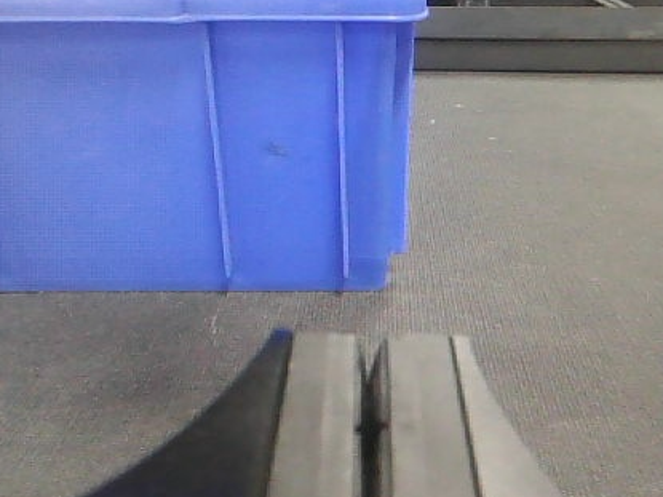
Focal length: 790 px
From where this photo was taken, how far away is point (293, 162)? (in m) about 0.410 metres
Is the separation between the blue bin @ (133, 127) and the camera under 0.3 metres? True or false? false
Give me the range from the camera to point (355, 486). (in m) about 0.083 metres
How far apart, point to point, are point (134, 213) and the blue bin @ (133, 127)? (in m) about 0.049 metres
How far does point (436, 127) lie from the point of view of this shot? (in m) about 0.759 metres
Estimate the real-world distance between point (470, 441) and point (436, 127). (in m) about 0.690 metres
the depth at point (341, 445)? (in m) about 0.089 metres
Can you tell me whether point (470, 441) or point (210, 135) is closer to the camera? point (470, 441)
